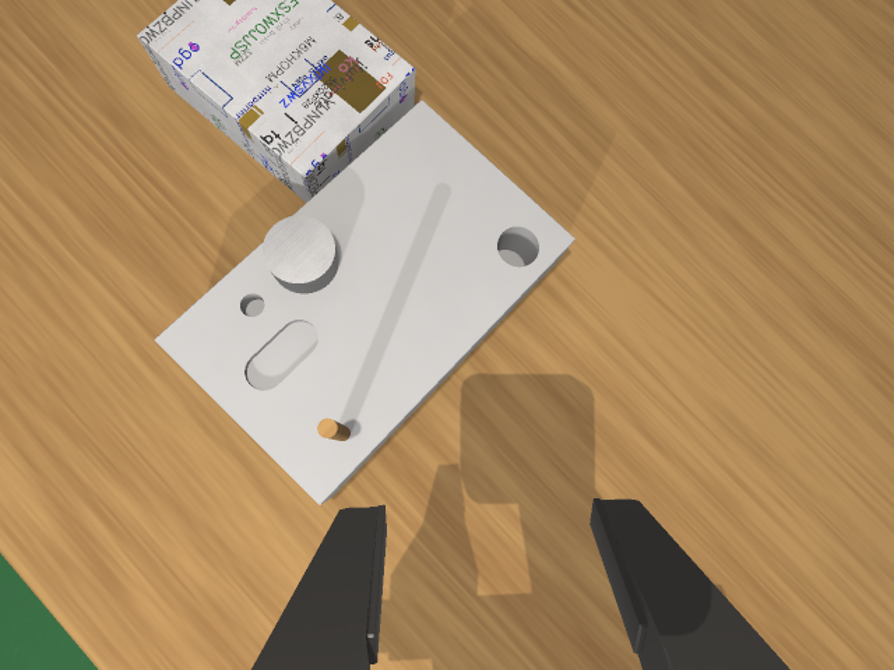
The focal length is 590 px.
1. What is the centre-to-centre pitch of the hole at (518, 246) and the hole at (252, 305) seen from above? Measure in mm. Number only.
147
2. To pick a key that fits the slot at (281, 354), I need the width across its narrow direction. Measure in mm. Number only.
20
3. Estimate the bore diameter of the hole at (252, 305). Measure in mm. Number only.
13
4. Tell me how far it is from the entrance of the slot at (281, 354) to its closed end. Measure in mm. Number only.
5
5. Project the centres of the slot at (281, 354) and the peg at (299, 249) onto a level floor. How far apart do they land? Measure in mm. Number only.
52
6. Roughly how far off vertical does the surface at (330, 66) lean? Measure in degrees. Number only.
90
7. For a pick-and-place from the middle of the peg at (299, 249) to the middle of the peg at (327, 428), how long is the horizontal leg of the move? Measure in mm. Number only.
94
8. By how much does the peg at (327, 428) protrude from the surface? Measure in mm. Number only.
65
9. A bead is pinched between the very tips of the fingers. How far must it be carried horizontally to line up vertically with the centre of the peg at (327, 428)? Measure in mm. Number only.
50
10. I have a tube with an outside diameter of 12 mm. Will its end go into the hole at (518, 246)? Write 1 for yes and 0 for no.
1
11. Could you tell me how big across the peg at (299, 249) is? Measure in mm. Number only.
36
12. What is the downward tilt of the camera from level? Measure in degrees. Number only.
78
